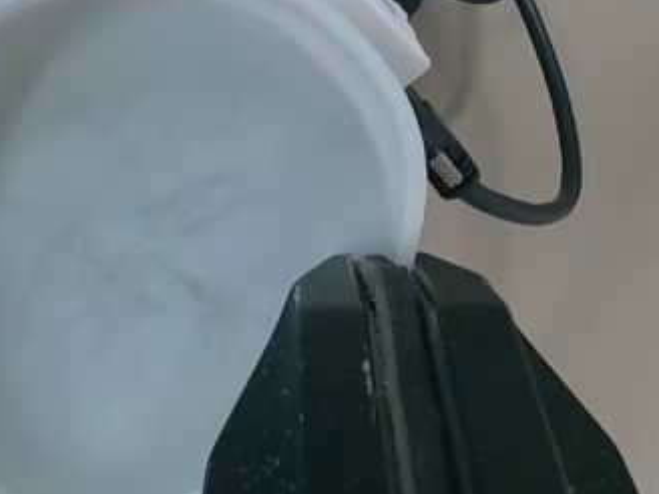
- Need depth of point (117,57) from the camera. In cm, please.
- I'd say 9.9 cm.
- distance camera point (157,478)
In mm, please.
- Point (157,478) sits about 104 mm away.
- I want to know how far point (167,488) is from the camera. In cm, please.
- The camera is 10.3 cm from point (167,488).
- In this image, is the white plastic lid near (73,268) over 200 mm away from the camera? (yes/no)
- No
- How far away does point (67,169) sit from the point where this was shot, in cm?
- I'd estimate 10.6 cm.
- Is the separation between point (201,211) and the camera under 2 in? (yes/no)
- No
